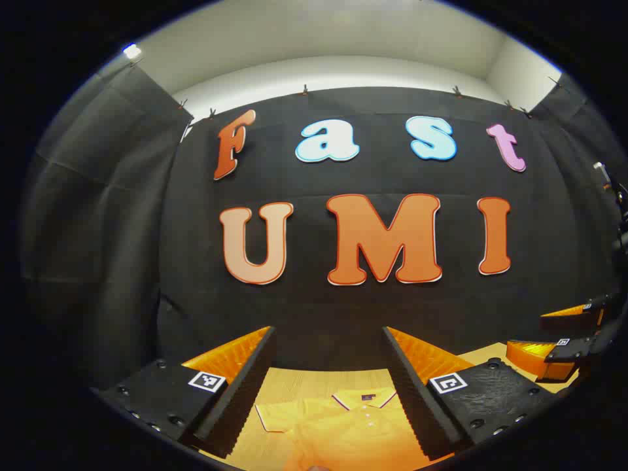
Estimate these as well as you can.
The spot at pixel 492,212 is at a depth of 48.9 cm.
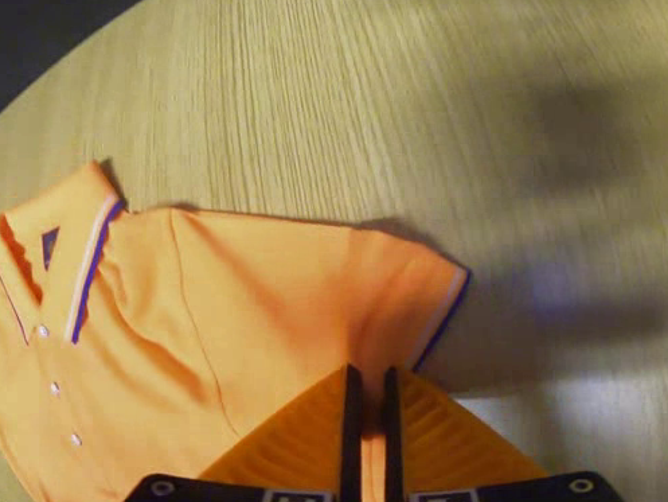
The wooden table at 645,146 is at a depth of 12.1 cm.
